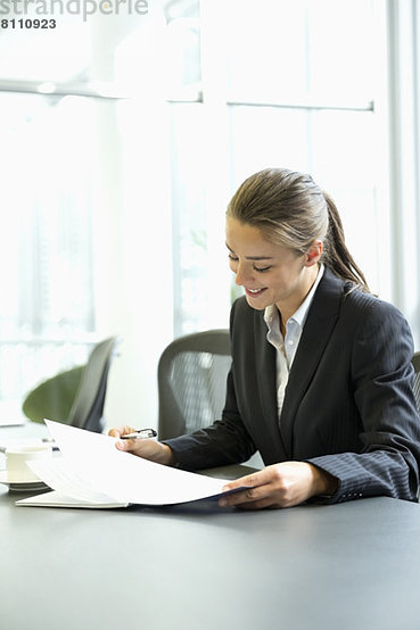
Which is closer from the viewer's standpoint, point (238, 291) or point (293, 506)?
point (293, 506)

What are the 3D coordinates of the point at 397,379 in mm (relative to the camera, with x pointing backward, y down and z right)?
(-1631, 120, 351)

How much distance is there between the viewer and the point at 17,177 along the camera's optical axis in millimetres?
4257

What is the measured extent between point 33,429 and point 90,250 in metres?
0.93

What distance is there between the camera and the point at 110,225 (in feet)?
14.4

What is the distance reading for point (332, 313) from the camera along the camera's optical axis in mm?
1748

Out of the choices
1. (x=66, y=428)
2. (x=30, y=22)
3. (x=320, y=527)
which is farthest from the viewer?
(x=30, y=22)

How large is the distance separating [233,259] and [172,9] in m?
3.11

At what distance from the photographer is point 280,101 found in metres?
4.72

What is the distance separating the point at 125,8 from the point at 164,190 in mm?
943

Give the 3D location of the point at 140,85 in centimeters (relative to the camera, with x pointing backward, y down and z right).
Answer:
(-443, -117, -35)

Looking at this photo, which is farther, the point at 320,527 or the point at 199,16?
the point at 199,16

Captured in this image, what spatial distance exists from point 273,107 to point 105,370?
7.27 feet

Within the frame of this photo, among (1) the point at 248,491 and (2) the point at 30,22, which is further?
(2) the point at 30,22

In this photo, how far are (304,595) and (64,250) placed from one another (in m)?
3.47

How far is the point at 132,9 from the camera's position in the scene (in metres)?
4.44

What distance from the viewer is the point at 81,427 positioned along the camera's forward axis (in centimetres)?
315

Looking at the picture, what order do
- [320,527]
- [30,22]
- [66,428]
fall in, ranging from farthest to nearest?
[30,22] > [66,428] > [320,527]

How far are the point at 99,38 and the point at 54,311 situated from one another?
1396 millimetres

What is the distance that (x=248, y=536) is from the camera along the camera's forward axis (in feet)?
4.14

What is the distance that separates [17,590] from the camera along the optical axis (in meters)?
1.06

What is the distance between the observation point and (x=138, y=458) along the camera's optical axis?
1646mm

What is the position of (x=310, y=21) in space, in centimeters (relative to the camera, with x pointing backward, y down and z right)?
(-478, -161, 55)
